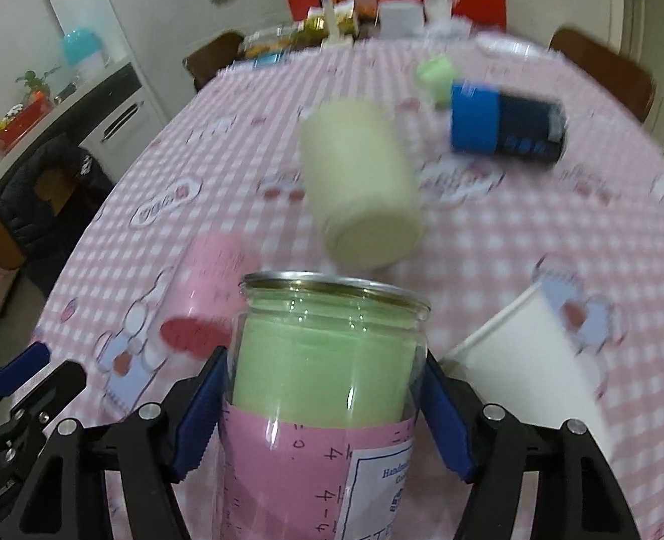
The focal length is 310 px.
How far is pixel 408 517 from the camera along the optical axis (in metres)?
0.117

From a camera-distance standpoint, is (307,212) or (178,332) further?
(307,212)

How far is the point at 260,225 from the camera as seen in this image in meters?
0.256

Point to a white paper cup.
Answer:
(531,371)

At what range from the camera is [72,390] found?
111mm

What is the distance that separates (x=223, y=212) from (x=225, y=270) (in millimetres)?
139

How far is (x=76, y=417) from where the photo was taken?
17.2cm

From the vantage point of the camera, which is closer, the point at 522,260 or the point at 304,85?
the point at 522,260

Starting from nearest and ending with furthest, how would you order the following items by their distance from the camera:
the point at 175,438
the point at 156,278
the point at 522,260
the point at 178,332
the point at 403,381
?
1. the point at 175,438
2. the point at 403,381
3. the point at 178,332
4. the point at 522,260
5. the point at 156,278

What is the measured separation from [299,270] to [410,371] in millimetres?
147

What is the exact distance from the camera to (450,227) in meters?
0.219

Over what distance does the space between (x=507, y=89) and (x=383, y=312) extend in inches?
17.91

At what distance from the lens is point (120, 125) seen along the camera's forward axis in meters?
0.997

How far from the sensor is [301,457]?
0.237ft

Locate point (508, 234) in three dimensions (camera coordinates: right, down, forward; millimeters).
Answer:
(133, -26, 206)

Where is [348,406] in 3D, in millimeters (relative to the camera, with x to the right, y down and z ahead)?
(5, 36, 78)

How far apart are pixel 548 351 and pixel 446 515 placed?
9.8 cm

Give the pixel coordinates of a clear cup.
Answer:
(322, 376)

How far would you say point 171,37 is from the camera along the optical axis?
0.911 m
